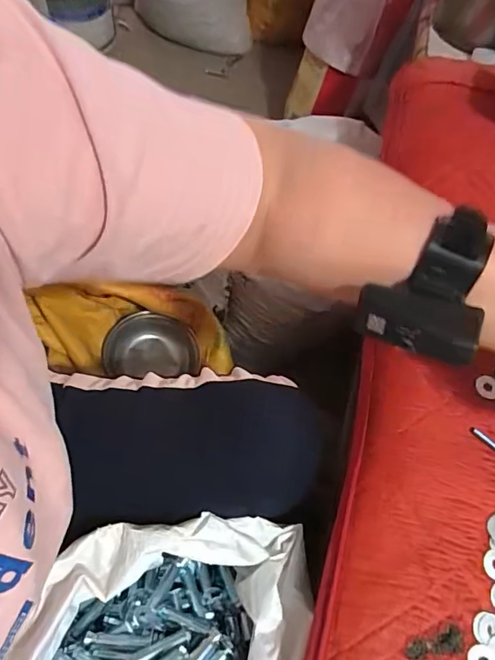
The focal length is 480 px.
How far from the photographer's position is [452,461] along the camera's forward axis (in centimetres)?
38.7

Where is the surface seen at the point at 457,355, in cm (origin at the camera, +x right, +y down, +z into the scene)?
(11.8, 1.7, 27.4)

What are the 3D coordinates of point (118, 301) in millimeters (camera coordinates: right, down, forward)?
(-187, -35, 712)

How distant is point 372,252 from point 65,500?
0.912 ft

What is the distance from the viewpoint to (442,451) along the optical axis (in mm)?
392

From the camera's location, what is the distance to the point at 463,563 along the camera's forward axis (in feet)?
1.149

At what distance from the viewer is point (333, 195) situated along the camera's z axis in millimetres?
299

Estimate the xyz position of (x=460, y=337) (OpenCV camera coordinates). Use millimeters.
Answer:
(118, 7, 269)

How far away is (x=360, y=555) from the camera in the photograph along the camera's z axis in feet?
1.185

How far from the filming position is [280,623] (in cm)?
38.4

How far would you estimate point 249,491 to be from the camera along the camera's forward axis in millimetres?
406

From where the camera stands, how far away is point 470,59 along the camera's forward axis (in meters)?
0.700

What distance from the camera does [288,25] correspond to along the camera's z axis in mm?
1442
